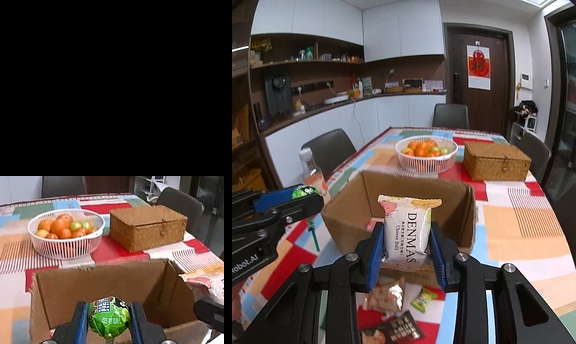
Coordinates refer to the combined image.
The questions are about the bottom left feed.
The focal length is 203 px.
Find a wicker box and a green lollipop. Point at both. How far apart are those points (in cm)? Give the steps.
Wicker box: at (147, 226), depth ≈ 62.1 cm
Green lollipop: at (109, 316), depth ≈ 10.5 cm
Difference in the image plane ≈ 17.1 cm
Depth difference = 62.1 - 10.5 = 51.6 cm
Distance = √(difference in the image plane² + depth difference²) = √(17.1² + 51.6²) = 54.4 cm
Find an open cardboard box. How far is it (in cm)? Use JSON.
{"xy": [77, 289], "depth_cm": 33.3}
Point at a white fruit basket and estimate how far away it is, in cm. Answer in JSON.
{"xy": [66, 232], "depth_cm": 59.1}
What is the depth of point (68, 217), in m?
0.739
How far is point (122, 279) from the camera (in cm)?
34.4
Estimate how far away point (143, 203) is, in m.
1.106
